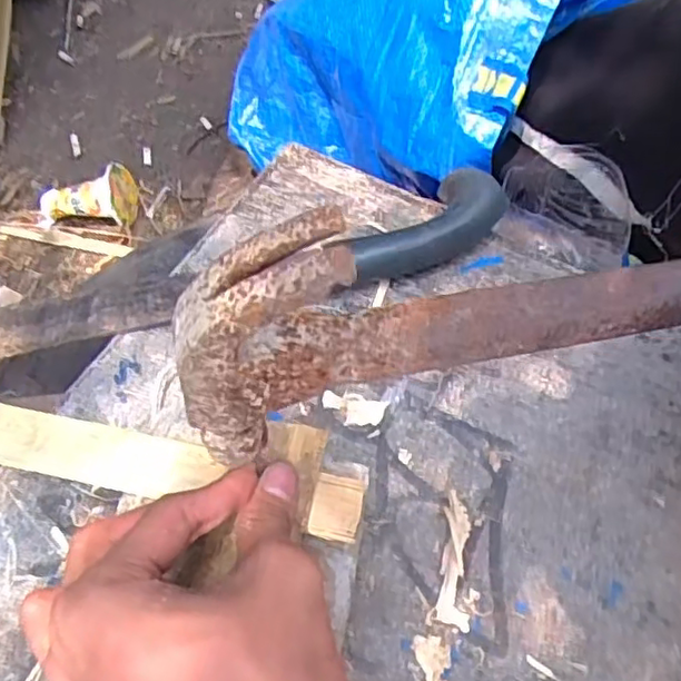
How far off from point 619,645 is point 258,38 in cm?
69.2

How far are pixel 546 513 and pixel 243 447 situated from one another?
216mm

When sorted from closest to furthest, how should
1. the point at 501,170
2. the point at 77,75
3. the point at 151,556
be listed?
1. the point at 151,556
2. the point at 501,170
3. the point at 77,75

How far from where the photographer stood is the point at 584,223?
53.2 cm

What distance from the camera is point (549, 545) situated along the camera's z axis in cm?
36.9

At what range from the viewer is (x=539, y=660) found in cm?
34.1

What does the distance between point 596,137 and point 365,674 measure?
0.39 meters

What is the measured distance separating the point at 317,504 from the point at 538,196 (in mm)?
336

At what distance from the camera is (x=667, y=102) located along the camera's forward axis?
0.46 meters

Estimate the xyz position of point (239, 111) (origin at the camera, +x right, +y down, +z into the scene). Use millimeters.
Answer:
(-114, -258, 799)

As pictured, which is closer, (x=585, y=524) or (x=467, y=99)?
(x=585, y=524)

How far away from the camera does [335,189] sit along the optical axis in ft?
1.62

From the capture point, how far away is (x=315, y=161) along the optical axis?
50.8 cm

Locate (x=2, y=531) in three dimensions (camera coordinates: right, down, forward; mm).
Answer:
(-174, 98, 364)

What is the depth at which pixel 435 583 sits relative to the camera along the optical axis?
35.8 cm

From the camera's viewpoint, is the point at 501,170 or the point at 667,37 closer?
the point at 667,37

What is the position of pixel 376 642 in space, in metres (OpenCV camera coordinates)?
(0.018, 0.146, 0.343)

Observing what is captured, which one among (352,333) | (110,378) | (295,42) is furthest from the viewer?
(295,42)

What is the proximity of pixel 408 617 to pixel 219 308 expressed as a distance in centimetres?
23.8

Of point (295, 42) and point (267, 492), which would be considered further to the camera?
point (295, 42)

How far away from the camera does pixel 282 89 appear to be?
0.77 meters

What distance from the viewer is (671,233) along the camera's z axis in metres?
0.47

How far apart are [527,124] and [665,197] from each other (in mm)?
148
